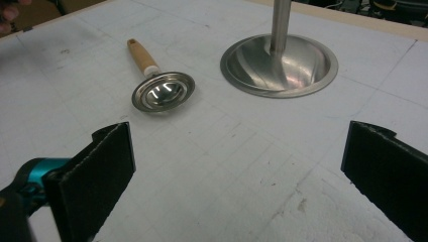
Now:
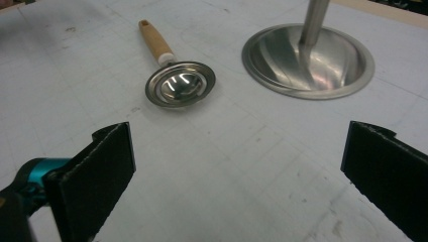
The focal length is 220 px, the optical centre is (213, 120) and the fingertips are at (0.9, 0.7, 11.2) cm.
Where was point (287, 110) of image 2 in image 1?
[260, 108]
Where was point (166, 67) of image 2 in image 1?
[151, 78]
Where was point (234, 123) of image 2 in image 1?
[212, 123]
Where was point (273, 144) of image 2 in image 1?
[246, 138]
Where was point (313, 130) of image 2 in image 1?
[283, 124]
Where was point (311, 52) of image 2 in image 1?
[282, 57]
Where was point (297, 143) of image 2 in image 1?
[268, 136]
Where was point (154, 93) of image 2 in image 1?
[140, 101]
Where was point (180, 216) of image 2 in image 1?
[162, 205]
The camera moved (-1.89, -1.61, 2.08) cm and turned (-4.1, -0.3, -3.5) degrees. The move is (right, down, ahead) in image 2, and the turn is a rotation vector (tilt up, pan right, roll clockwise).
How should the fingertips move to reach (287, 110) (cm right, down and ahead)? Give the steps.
In image 1: (260, 108)
Lens distortion: small
Corrected for the turn = (260, 108) rotated by (4.1, 0.3, 3.5) degrees = (263, 95)
Parallax in x = 263 - 287 = -24 px
Pixels from centre = 263 - 213 = 50 px
Depth = (focal length * move right - pixels from centre * move ahead) / parallax = (220 * (-1.89) - 50 * 2.08) / (-24) = (-415.8 - 104) / (-24) = -519.8 / (-24) = 21.7 cm
Right of the camera = (x - centre x) * depth / focal length = (287 - 213) * 21.7 / 220 = 7.3 cm
Down from the camera = (y - centre y) * depth / focal length = (110 - 120) * 21.7 / 220 = -1.0 cm
From the fingertips = (right, down, depth) - fingertips = (7.3, -1.0, 21.7) - (0.9, 0.7, 11.2) = (6.4, -1.7, 10.5) cm
Would the fingertips close on that exact spot? no
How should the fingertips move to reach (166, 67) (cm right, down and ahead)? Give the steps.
In image 1: (151, 78)
Lens distortion: small
Corrected for the turn = (151, 78) rotated by (4.1, 0.3, 3.5) degrees = (154, 58)
Parallax in x = 154 - 166 = -12 px
Pixels from centre = 154 - 213 = -59 px
Depth = (focal length * move right - pixels from centre * move ahead) / parallax = (220 * (-1.89) - (-59) * 2.08) / (-12) = (-415.8 - (-122.72)) / (-12) = -293.08 / (-12) = 24.4 cm
Right of the camera = (x - centre x) * depth / focal length = (166 - 213) * 24.4 / 220 = -5.2 cm
Down from the camera = (y - centre y) * depth / focal length = (67 - 120) * 24.4 / 220 = -5.9 cm
From the fingertips = (right, down, depth) - fingertips = (-5.2, -5.9, 24.4) - (0.9, 0.7, 11.2) = (-6.1, -6.6, 13.2) cm
Would the fingertips close on that exact spot? no
